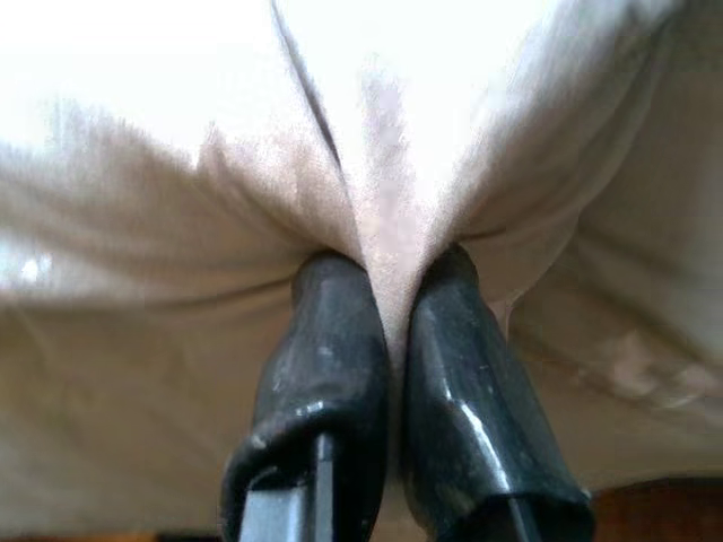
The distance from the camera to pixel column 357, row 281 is 2.6 in.
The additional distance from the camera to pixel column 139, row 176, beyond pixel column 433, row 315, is 0.9 in.
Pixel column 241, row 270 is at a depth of 3.8 in.
